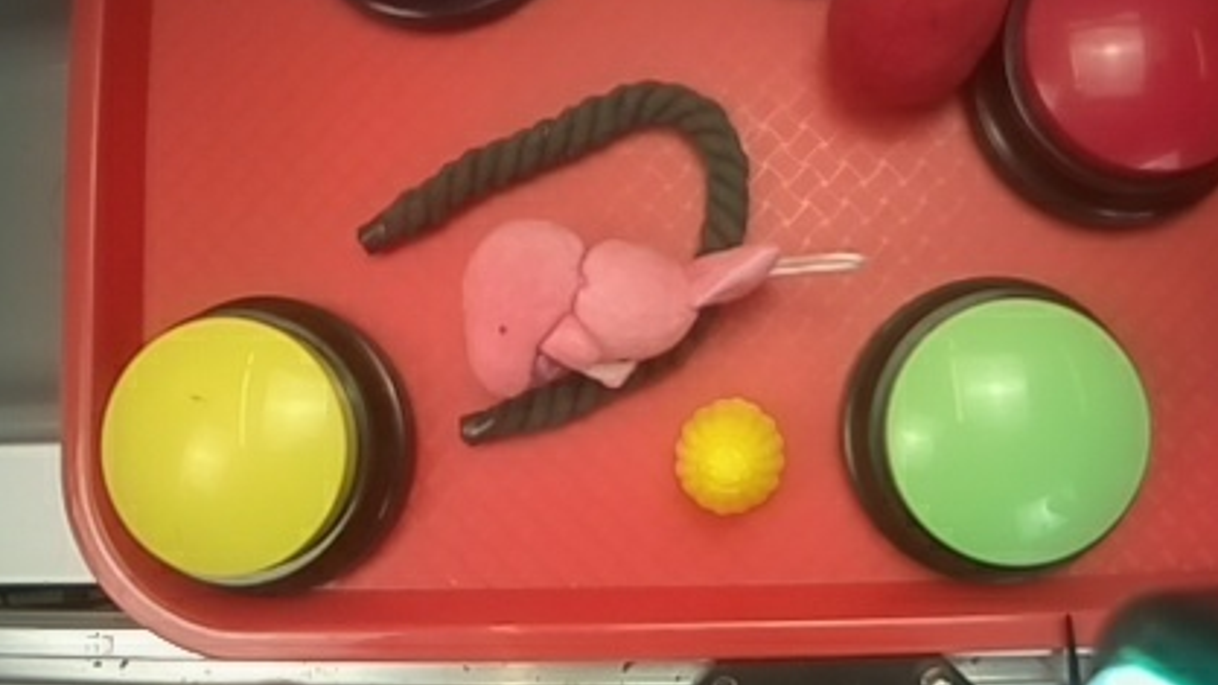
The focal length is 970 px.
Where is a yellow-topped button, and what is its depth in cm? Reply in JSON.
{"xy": [228, 429], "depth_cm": 24.7}
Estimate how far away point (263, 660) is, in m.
0.275
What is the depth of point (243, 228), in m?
0.289
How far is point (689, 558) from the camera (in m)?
0.287
